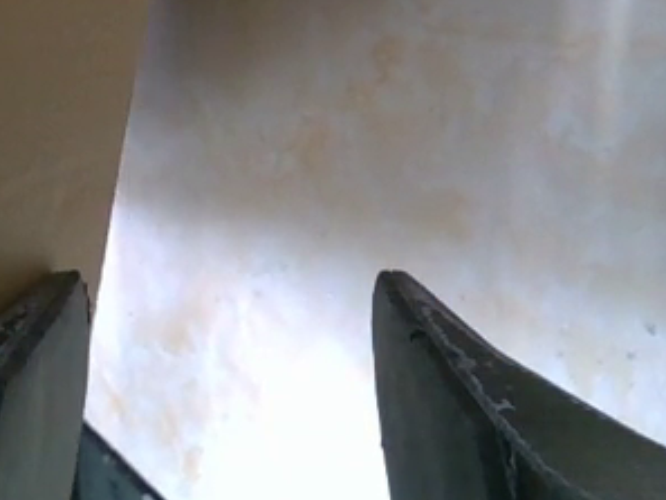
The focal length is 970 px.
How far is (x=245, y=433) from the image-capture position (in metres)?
0.37

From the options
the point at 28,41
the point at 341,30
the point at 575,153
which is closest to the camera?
the point at 28,41

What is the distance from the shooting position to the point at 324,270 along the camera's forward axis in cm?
31.4

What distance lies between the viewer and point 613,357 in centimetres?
22.7

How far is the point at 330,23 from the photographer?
29.0 centimetres

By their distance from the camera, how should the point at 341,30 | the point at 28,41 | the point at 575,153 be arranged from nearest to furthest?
the point at 28,41, the point at 575,153, the point at 341,30

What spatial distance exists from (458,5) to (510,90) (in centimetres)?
2.8

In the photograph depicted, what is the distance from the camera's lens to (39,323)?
115 mm

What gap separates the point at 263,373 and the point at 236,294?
1.20 inches

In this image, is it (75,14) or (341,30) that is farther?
(341,30)

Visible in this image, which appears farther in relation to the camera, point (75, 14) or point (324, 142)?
point (324, 142)

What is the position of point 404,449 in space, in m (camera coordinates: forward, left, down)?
(0.125, -0.009, 0.024)

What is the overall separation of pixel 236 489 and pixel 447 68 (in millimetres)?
202

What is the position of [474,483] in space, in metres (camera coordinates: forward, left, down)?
(0.090, -0.012, 0.020)

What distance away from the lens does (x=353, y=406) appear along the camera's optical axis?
31.2 cm

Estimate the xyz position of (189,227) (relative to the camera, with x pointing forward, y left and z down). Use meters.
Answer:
(0.385, 0.058, -0.009)

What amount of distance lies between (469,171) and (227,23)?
0.13 meters

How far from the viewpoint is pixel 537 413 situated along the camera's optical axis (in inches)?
3.71

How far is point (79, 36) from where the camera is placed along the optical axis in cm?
14.5

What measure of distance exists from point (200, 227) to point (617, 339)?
0.19 meters

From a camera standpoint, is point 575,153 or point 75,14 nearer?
point 75,14

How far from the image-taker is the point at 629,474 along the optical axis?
79 mm
